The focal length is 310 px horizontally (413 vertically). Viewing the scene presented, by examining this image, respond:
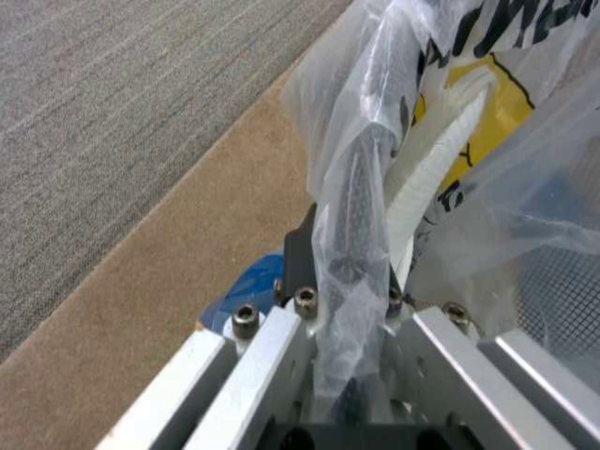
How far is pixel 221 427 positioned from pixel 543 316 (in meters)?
0.234

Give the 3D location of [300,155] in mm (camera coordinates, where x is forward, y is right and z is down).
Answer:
(574, 3, -102)

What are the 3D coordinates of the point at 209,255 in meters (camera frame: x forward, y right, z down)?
(0.467, -0.139, 0.032)

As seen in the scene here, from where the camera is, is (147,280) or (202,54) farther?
(202,54)

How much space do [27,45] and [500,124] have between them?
76.3 cm

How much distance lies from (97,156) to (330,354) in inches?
21.53

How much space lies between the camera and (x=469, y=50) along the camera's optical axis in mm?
119

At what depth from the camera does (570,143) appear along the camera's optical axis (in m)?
0.166

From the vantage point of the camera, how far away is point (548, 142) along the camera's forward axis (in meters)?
0.169

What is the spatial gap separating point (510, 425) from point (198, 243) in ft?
1.503

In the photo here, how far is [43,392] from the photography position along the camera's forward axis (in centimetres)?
36.6

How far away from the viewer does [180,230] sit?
18.63 inches

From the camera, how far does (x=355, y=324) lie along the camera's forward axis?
0.308ft

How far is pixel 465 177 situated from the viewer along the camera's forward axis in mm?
187

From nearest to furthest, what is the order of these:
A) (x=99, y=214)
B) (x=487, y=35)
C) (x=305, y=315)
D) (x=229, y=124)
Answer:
(x=305, y=315)
(x=487, y=35)
(x=99, y=214)
(x=229, y=124)

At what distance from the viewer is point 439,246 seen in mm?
229

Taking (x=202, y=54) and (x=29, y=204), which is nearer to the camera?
(x=29, y=204)

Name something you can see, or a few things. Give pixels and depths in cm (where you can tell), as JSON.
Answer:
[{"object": "grey ribbed carpet", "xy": [125, 94], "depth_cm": 56.1}, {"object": "bag", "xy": [356, 187]}]
